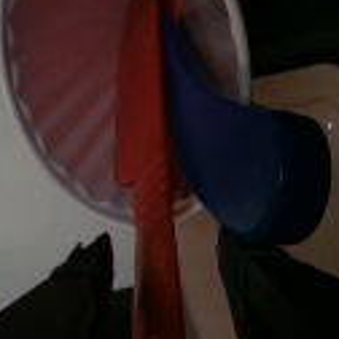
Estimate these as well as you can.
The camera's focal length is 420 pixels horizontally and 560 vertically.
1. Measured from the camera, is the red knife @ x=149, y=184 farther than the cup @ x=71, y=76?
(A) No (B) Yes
A
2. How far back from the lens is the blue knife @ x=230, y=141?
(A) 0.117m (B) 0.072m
A
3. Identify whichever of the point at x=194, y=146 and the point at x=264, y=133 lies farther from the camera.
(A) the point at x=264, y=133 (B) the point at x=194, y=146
B
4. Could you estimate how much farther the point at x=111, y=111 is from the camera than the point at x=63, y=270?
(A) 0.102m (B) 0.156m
A
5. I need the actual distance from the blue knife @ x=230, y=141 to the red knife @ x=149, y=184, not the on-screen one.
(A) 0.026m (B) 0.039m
B
